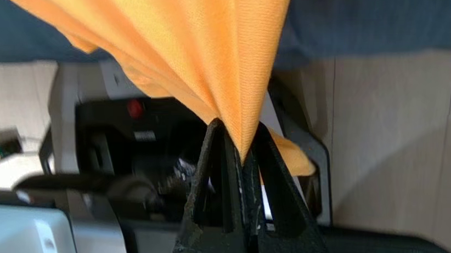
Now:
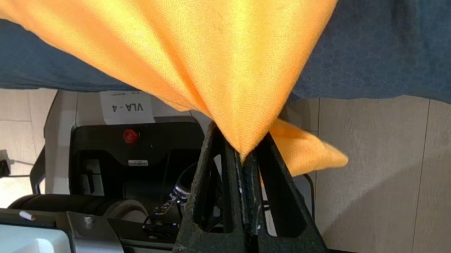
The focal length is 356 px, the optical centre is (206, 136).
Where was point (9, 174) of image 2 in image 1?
[21, 151]
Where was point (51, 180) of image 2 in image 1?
[60, 157]
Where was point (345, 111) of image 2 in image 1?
[363, 73]
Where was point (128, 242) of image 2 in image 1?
[127, 223]
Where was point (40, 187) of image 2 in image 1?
[49, 164]
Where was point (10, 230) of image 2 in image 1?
[8, 212]
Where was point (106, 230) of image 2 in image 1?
[106, 210]
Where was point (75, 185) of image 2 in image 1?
[84, 161]
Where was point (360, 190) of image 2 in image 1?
[379, 155]
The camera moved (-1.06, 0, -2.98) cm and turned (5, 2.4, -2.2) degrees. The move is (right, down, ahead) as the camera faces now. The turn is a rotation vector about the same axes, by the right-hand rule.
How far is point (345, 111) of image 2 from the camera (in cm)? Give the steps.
Match in image 1: (363, 73)
Lens distortion: small
With the camera's turn undone = (363, 73) rotated by (-5, -2.4, 2.2) degrees = (346, 111)
Parallax in x = 346 - 345 = 1 px, too small to triangulate
Estimated depth ~ 74.8 cm
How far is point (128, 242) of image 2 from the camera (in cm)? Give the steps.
Match in image 1: (127, 223)
Lens distortion: small
With the camera's turn undone = (127, 223) rotated by (-5, -2.4, 2.2) degrees = (105, 254)
Parallax in x = 105 - 128 = -23 px
Pixels from centre = 105 - 206 = -101 px
Depth = (focal length * move right - pixels from centre * move ahead) / parallax = (356 * (-1.06) - (-101) * (-2.98)) / (-23) = (-377.36 - 300.98) / (-23) = -678.34 / (-23) = 29.5 cm
